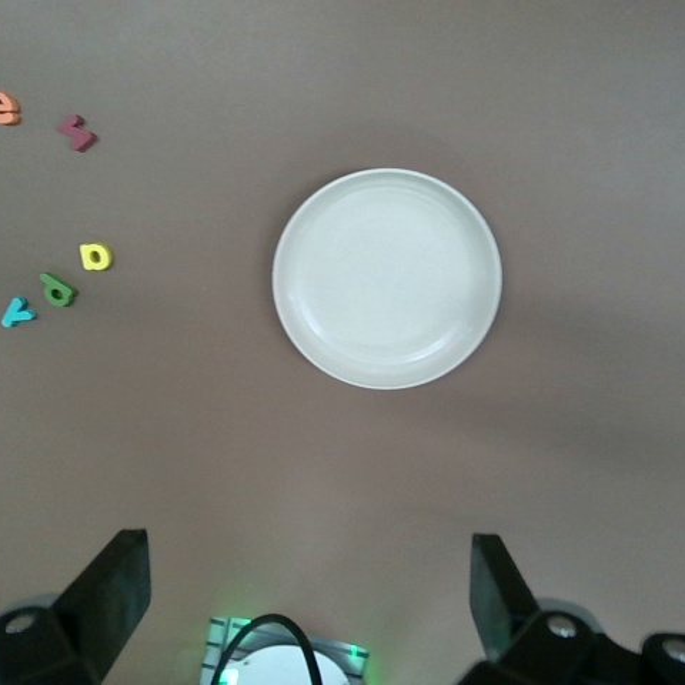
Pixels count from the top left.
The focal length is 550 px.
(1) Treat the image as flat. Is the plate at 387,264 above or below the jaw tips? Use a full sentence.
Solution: In the image, the plate at 387,264 is above the jaw tips.
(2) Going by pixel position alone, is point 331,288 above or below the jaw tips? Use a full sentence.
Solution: In the camera image, point 331,288 is above the jaw tips.
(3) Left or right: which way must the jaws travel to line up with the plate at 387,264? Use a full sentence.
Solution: To reach the plate at 387,264, the hand has to go right.
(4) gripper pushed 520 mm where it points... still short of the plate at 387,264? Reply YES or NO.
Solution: NO
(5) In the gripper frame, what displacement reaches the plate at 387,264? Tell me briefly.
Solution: It's 46 mm right, 92 mm up and 345 mm forward.
